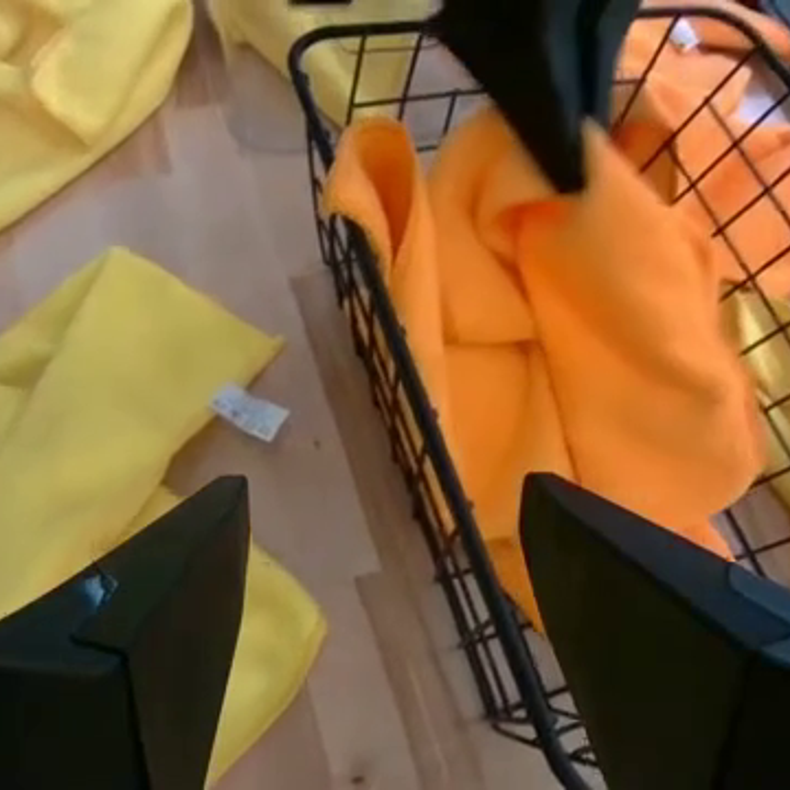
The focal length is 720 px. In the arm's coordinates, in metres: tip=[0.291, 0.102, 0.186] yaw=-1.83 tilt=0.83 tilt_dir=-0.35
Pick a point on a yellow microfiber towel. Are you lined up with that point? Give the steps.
Yellow microfiber towel: pixel (1, 483)
Where the gripper would land if it went straight down: (316, 655)
Error right in the image ≈ -0.122 m
Error up in the image ≈ 0.057 m
Image right, in the arm's axes = (cos(yaw), sin(yaw)) = (cos(-1.83), sin(-1.83)) = (-0.256, -0.967)
Image up, in the arm's axes = (-sin(yaw), cos(yaw)) = (0.967, -0.256)
Move = error right × image right + error up × image up = -0.122 × (-0.256, -0.967) + 0.057 × (0.967, -0.256) = (0.086, 0.103) m
Goal = tip + move = (0.291, 0.102) + (0.086, 0.103) = (0.377, 0.205) m
Length of the move = √(0.086² + 0.103²) = 0.134 m
Lined up (within 0.02 m)? 0.134 ≥ 0.02, so no
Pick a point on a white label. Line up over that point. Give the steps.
White label: pixel (255, 415)
Where the gripper would land if it went straight down: (316, 655)
Error right in the image ≈ -0.028 m
Error up in the image ≈ 0.098 m
Image right, in the arm's axes = (cos(yaw), sin(yaw)) = (cos(-1.83), sin(-1.83)) = (-0.256, -0.967)
Image up, in the arm's axes = (-sin(yaw), cos(yaw)) = (0.967, -0.256)
Move = error right × image right + error up × image up = -0.028 × (-0.256, -0.967) + 0.098 × (0.967, -0.256) = (0.102, 0.002) m
Goal = tip + move = (0.291, 0.102) + (0.102, 0.002) = (0.393, 0.104) m
Length of the move = √(0.102² + 0.002²) = 0.102 m
Already lined up (within 0.02 m)? 0.102 ≥ 0.02, so no
